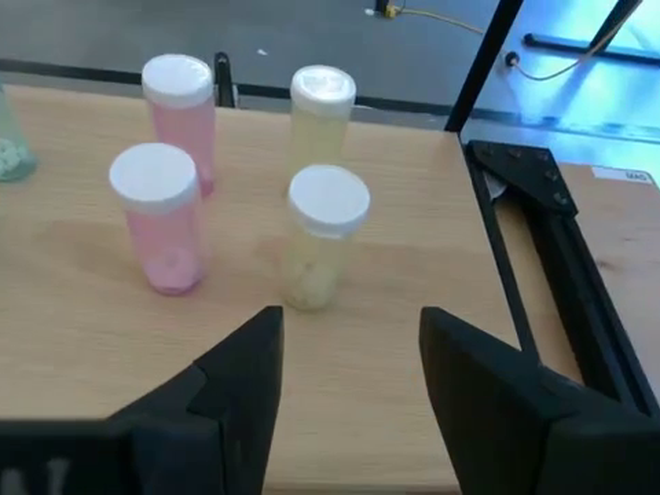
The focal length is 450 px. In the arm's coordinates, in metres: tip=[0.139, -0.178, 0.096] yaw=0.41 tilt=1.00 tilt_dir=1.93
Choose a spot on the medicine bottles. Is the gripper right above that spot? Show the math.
Medicine bottles: pixel (325, 235)
Where the gripper would land: (329, 408)
Gap right in the image ~ -0.007 m
Gap up in the image ~ 0.037 m
Image right, in the arm's axes = (cos(yaw), sin(yaw)) = (cos(0.41), sin(0.41)) = (0.917, 0.399)
Image up, in the arm's axes = (-sin(yaw), cos(yaw)) = (-0.399, 0.917)
Move = gap right * image right + gap up * image up = -0.007 * (0.917, 0.399) + 0.037 * (-0.399, 0.917) = (-0.021, 0.031) m
New position = tip + move = (0.139, -0.178) + (-0.021, 0.031) = (0.118, -0.147) m
Distance to move = sqrt((-0.021)**2 + 0.031**2) = 0.037 m
Lined up (within 0.02 m)? 0.037 >= 0.02, so no
